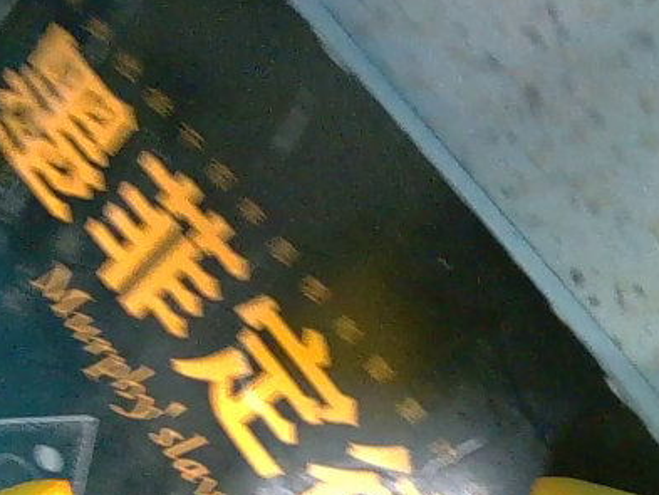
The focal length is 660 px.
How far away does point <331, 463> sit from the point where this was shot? 11.2 centimeters.
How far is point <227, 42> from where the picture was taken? 10.3 centimeters.
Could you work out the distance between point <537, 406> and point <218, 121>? 6.6 centimeters.
